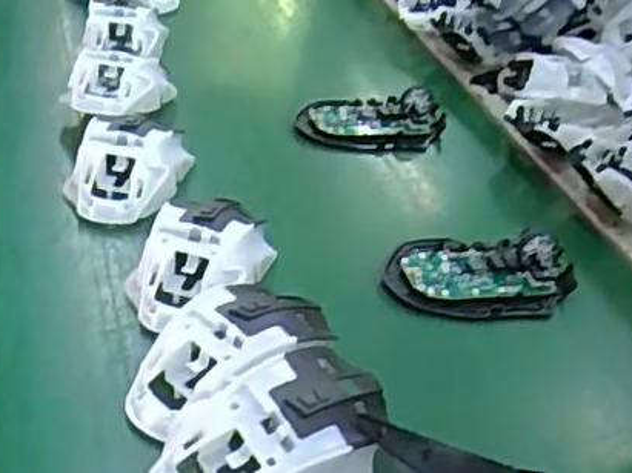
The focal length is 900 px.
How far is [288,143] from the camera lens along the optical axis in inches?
26.25

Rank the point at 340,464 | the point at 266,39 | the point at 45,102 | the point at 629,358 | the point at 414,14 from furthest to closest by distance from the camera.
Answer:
the point at 266,39, the point at 414,14, the point at 45,102, the point at 629,358, the point at 340,464

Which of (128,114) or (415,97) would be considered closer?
(128,114)

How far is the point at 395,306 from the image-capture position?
52.0 cm

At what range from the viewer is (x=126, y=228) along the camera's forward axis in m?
0.549

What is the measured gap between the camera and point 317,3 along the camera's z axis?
1007 mm

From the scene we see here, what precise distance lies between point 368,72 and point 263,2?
17.4cm

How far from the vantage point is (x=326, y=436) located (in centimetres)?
38.3

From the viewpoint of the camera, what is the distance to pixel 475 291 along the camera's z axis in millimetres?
529

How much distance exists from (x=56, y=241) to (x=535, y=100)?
0.369 metres

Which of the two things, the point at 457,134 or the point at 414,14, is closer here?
the point at 457,134

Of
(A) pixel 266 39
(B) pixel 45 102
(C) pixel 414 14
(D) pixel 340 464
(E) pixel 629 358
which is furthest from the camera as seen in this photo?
(A) pixel 266 39

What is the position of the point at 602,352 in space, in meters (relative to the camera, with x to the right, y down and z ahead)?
(0.166, 0.068, 0.526)

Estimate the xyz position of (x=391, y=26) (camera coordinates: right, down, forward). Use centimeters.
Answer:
(7.4, -20.7, 88.9)

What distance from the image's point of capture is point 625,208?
1.994 feet

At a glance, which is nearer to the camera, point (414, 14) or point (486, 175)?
point (486, 175)

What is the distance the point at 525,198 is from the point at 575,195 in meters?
0.036

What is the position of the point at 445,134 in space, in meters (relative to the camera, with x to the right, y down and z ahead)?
(0.099, -0.078, 0.689)

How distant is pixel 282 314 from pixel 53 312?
13.1 centimetres

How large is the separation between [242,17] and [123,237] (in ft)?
1.654

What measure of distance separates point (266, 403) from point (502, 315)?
19.1cm

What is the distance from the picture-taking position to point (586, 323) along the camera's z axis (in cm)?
53.4

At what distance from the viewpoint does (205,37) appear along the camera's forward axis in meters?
0.968
